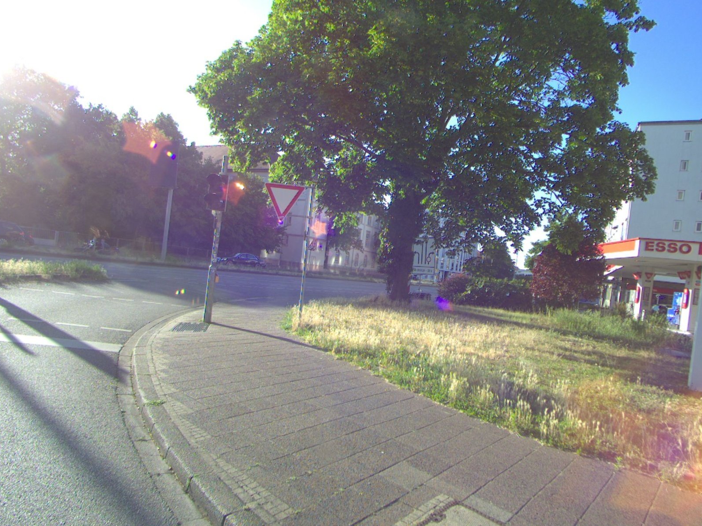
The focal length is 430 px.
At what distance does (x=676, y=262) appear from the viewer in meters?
22.6

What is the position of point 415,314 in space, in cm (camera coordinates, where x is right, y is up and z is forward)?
(193, -151, 1292)

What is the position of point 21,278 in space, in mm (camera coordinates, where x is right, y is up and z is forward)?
(-9338, -425, 12508)

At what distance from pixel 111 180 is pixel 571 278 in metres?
41.5

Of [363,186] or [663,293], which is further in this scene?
[663,293]

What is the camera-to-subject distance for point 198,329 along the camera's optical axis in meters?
8.48

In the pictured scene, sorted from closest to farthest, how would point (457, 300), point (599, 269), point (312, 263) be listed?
point (599, 269) < point (457, 300) < point (312, 263)

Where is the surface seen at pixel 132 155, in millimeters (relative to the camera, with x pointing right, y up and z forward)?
(-20469, 9676, 41339)

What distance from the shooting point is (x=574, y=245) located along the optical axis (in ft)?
43.8

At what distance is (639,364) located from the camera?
812 cm

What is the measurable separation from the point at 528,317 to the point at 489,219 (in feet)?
24.3

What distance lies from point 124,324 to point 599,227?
11.9 m

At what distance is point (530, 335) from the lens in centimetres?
1085

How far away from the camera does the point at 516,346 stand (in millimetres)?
8769

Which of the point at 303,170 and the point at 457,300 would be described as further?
the point at 457,300

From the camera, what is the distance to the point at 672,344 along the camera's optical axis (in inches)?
477

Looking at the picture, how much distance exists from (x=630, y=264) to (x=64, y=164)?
4934cm

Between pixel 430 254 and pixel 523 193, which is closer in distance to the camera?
pixel 523 193

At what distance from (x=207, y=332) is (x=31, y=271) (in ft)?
27.8

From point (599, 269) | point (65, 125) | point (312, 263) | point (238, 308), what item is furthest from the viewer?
point (312, 263)

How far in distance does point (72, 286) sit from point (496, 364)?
1230cm

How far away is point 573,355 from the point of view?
26.8 ft

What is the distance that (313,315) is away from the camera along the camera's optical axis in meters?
10.9
